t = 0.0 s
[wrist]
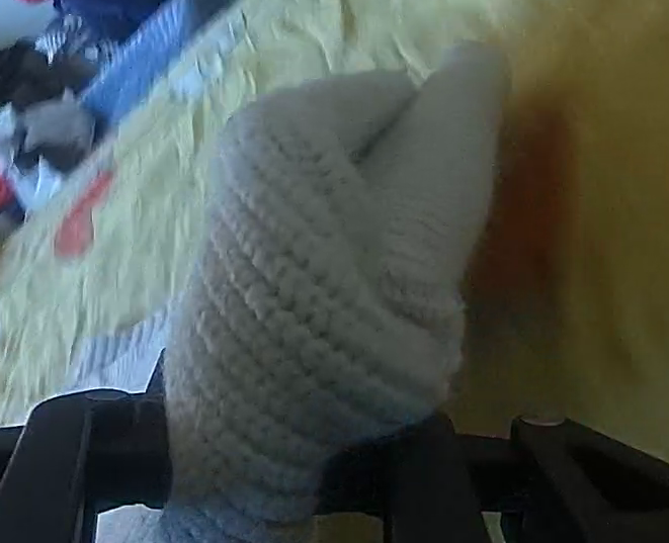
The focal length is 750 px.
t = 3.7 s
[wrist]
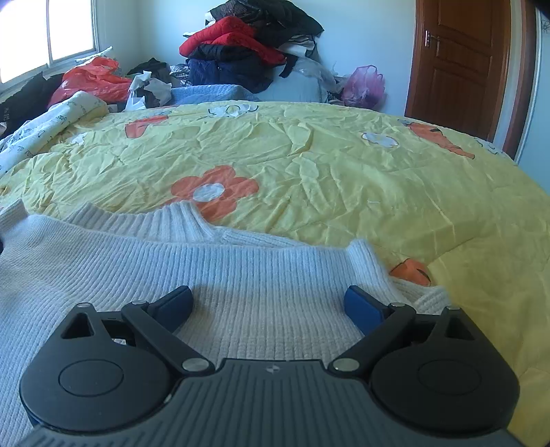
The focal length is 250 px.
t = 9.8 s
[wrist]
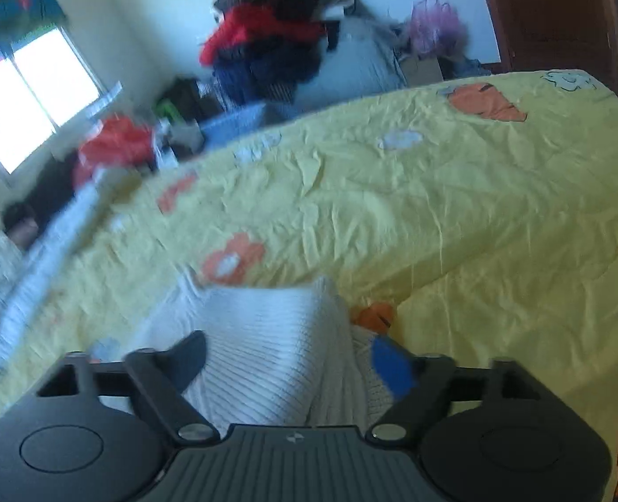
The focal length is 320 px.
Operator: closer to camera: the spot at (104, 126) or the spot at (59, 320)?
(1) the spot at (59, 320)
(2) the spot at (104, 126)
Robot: 1
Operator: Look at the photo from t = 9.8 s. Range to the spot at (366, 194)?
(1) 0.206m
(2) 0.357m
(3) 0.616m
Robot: 2
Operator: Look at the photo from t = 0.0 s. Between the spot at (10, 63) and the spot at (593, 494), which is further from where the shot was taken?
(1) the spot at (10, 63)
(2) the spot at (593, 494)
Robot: 1
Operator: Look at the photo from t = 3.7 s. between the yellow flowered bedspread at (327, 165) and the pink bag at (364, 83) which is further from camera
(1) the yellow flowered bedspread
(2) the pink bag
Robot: 2
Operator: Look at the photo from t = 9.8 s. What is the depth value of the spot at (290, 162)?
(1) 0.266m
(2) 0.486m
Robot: 2
